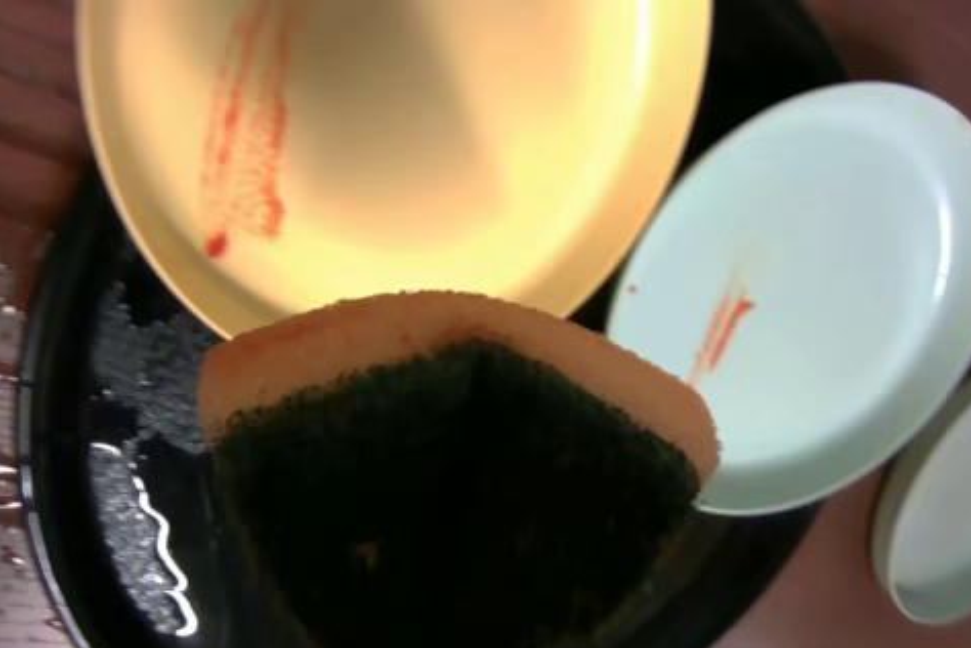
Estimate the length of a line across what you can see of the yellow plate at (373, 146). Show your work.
Physical size ≈ 17.5 cm
Edge pixels: (103, 168), (672, 168)
Apparent size = 672 - 103 = 569 px
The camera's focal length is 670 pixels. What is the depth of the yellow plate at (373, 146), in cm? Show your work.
Distance from the camera = focal length * physical size / apparent size = 670 * 17.5 / 569 = 20.6 cm
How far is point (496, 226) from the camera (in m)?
0.228
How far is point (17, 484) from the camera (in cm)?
21.2
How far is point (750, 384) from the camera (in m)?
0.307
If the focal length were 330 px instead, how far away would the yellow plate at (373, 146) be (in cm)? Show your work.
Distance from the camera = focal length * physical size / apparent size = 330 * 17.5 / 569 = 10.1 cm
